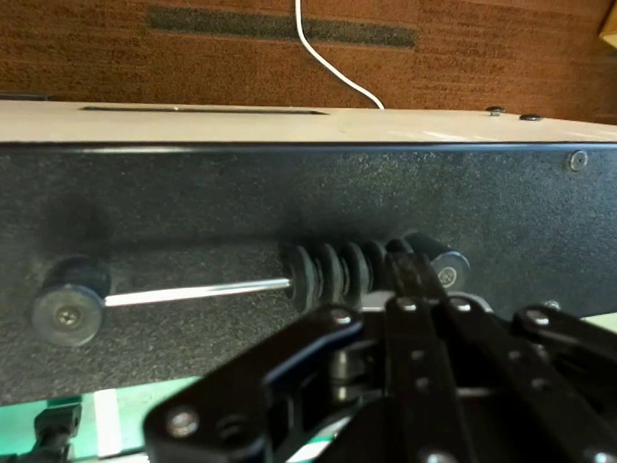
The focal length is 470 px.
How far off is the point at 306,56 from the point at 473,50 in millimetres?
469

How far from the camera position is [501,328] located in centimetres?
11.2

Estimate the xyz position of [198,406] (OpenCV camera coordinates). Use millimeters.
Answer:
(-21, 33, 89)

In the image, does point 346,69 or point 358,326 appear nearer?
point 358,326

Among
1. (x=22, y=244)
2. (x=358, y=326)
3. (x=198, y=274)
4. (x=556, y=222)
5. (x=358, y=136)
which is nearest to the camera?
(x=358, y=326)

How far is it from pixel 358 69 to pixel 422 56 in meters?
0.18

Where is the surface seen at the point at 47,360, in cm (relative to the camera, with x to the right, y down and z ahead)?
(-11.3, 5.6, 20.7)

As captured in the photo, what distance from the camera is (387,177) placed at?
23.9cm

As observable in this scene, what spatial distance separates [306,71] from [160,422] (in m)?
1.09

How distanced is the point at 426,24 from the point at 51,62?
851 millimetres

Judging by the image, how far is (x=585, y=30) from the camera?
1.33 metres

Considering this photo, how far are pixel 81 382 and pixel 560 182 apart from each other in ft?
0.91

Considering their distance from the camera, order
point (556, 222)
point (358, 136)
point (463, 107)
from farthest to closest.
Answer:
point (463, 107)
point (556, 222)
point (358, 136)

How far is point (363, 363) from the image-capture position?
12.3 centimetres

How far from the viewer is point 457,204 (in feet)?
0.85

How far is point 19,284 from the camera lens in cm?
19.5

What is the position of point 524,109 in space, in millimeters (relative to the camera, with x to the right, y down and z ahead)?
(625, -352, 1350)

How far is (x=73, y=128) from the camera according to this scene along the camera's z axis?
226 mm

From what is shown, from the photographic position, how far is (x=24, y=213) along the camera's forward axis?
18.8 cm

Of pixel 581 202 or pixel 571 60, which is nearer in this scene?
pixel 581 202

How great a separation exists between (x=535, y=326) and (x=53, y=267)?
0.18 m

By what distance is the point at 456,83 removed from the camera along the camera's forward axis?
1.25 m

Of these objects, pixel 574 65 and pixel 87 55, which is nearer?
pixel 87 55
